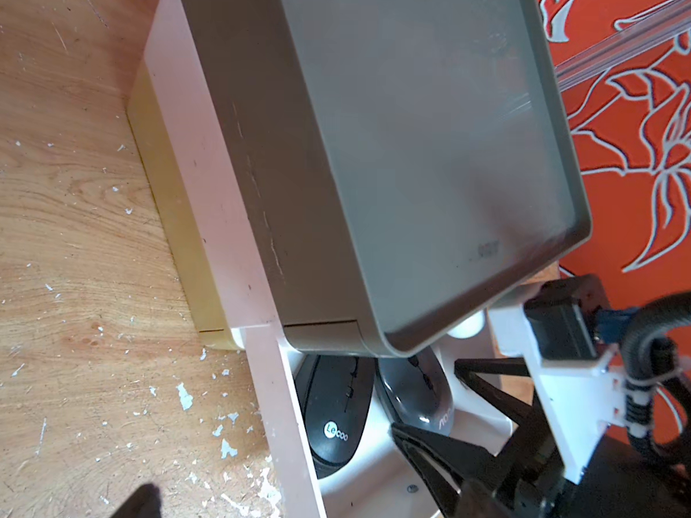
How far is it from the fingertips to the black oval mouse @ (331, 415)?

roughly 8 inches

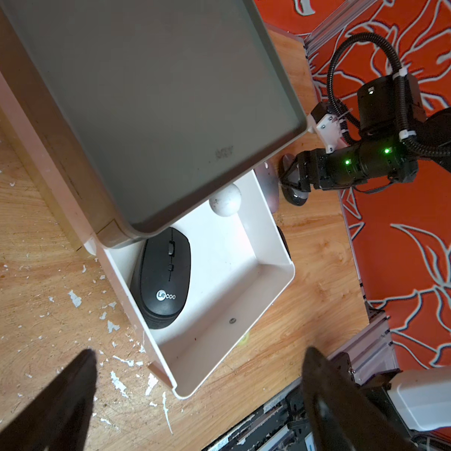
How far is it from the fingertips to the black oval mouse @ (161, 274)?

roughly 6 inches

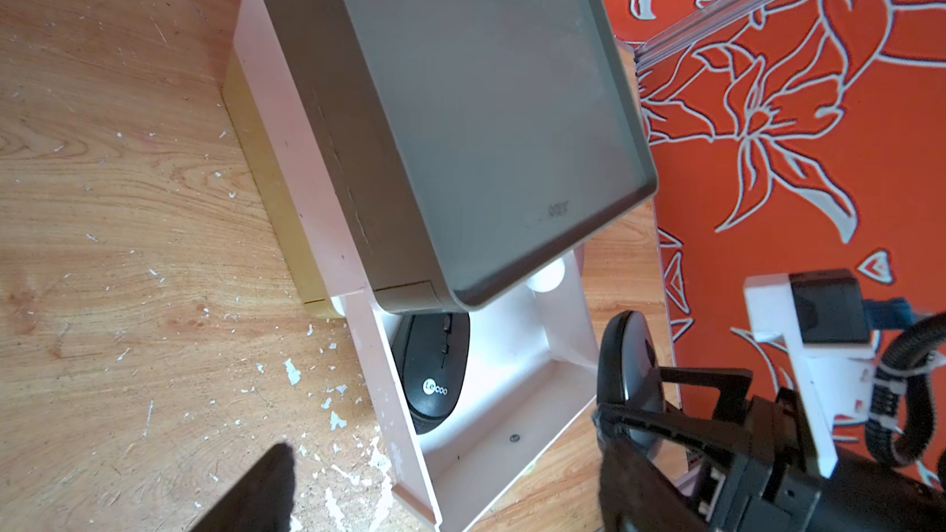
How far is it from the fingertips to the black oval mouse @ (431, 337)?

roughly 7 inches

